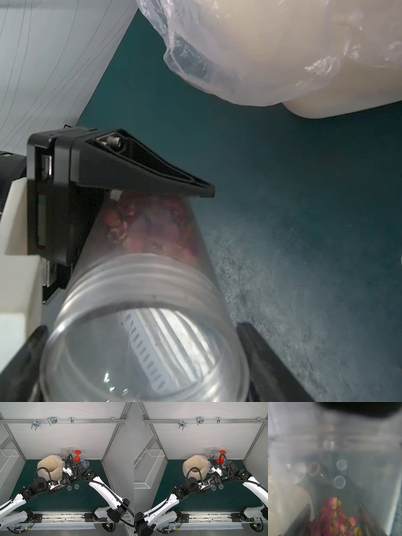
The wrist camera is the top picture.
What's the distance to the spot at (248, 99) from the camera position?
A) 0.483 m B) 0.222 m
B
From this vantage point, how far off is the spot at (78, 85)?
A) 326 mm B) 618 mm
B
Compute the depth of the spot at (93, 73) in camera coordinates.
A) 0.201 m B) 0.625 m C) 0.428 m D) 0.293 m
B
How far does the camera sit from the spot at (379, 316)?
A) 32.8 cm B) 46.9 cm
A
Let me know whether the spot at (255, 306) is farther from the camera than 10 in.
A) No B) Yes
B
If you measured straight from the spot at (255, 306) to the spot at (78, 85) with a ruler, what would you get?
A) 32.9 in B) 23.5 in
B
